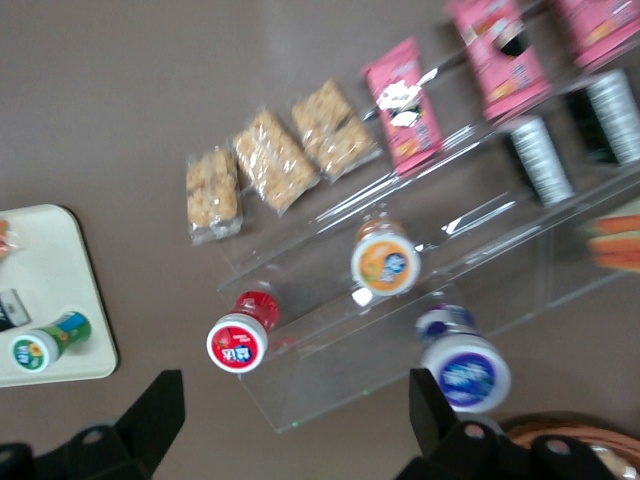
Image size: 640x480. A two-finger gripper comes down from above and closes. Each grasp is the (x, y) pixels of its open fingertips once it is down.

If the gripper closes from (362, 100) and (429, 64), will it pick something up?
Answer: Yes

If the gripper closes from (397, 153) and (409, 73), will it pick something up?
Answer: No

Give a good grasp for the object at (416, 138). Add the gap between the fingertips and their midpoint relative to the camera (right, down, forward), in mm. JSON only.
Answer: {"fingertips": [[371, 122], [434, 100]], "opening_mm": 71, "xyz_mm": [86, -142, 422]}

